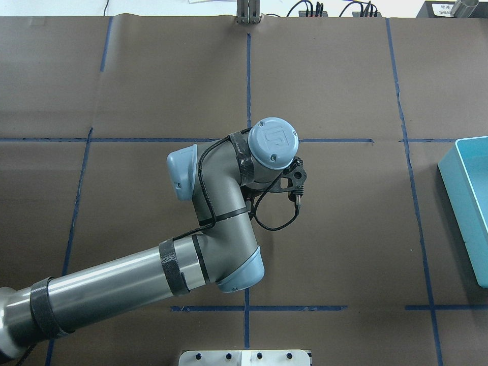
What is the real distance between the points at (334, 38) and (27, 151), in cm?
87.1
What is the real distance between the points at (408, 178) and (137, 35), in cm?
83.5
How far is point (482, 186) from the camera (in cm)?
85.5
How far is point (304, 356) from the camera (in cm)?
71.4
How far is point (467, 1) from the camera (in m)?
1.077
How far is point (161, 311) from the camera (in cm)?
75.5
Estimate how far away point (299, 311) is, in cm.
75.6
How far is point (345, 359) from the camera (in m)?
0.724
